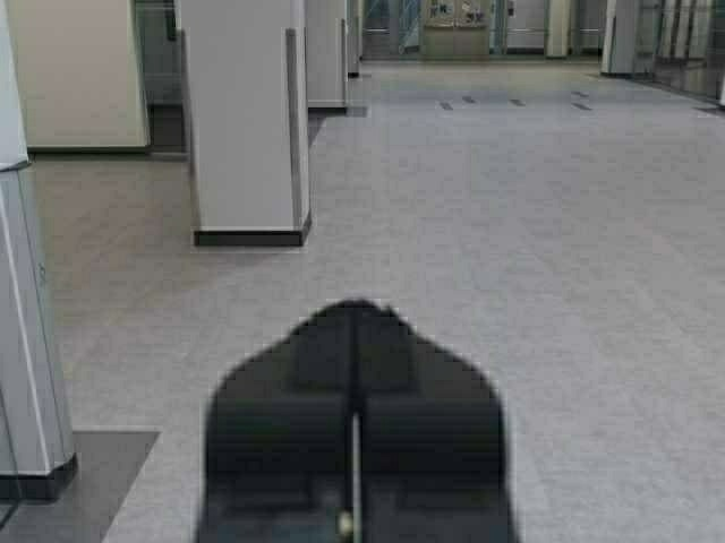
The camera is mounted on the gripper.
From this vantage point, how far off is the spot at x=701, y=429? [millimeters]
2149 mm
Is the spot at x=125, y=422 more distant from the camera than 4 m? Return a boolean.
False
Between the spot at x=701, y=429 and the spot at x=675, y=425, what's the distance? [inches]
2.8 in
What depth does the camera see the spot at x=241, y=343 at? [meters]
2.691 m
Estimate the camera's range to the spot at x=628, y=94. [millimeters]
9651 mm
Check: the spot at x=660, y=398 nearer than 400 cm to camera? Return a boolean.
True
